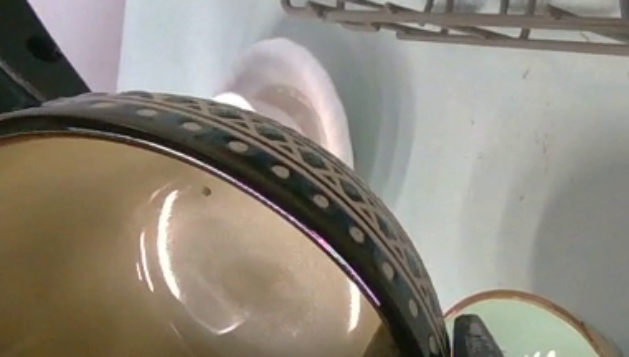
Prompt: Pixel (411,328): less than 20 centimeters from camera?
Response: yes

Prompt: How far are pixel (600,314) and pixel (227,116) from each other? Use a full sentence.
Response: The Euclidean distance from pixel (600,314) to pixel (227,116) measures 25.4 centimeters.

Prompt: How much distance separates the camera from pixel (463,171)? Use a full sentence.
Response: Relative to the camera, pixel (463,171) sits at a depth of 38.9 centimeters.

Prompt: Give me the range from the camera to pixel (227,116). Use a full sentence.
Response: As far as I can tell, pixel (227,116) is 12.3 centimeters from the camera.

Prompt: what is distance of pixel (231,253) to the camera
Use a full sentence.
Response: Seen from the camera, pixel (231,253) lies at a depth of 15.9 centimeters.

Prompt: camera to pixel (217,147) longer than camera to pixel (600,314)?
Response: no

